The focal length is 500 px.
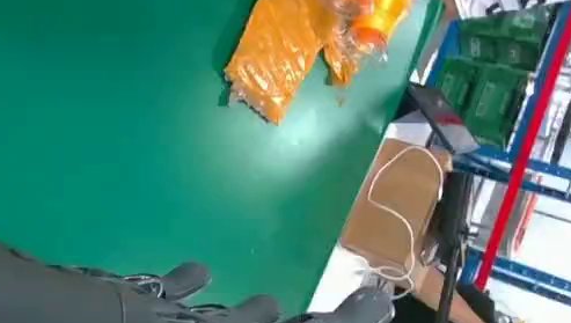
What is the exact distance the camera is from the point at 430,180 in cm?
85.6

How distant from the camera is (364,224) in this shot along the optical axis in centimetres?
85.8

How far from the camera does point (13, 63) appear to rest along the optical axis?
29.5 cm

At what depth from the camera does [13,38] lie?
0.292m

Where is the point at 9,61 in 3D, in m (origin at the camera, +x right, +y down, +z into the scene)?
(-0.162, -0.058, 0.293)

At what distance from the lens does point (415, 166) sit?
874 millimetres

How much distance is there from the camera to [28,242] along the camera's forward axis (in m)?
0.337

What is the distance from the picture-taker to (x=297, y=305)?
78.8 cm

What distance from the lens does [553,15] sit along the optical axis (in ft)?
9.390

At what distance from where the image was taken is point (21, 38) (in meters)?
0.296

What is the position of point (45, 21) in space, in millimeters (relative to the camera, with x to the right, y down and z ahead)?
(-147, -85, 306)
